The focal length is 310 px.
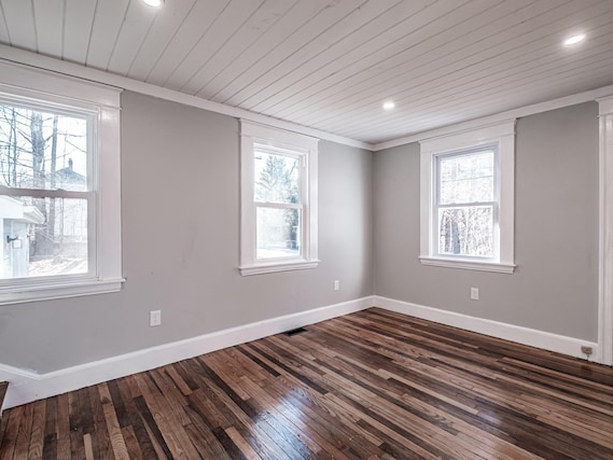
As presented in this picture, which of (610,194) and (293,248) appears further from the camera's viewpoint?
(293,248)

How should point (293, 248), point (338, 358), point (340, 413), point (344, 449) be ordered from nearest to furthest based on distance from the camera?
1. point (344, 449)
2. point (340, 413)
3. point (338, 358)
4. point (293, 248)

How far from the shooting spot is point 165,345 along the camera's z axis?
2.75m

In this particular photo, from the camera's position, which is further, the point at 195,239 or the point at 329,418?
the point at 195,239

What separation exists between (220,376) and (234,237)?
1.30 meters

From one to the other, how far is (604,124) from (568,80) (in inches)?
22.7

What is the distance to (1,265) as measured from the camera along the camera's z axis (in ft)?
7.06

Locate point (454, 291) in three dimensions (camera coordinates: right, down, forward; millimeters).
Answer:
(1788, 742, 3708)

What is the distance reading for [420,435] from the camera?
71.0 inches

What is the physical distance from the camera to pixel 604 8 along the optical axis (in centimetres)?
166

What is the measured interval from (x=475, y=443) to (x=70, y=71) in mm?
3646

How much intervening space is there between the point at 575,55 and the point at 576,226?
1.53 meters

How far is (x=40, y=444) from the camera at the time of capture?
176 cm

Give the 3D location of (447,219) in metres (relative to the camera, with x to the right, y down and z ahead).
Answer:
(1.78, -0.14, 3.87)

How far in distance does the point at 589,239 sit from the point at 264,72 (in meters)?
3.21

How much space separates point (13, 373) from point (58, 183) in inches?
53.4

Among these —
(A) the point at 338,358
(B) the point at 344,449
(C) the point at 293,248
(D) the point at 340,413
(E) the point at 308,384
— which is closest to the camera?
(B) the point at 344,449

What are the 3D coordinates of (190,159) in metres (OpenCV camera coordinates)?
(-1.09, -0.65, 2.89)

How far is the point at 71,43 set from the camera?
204cm

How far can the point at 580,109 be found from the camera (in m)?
2.80

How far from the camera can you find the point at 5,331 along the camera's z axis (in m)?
2.12

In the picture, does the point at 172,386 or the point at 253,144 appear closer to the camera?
the point at 172,386

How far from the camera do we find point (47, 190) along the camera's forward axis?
2288mm
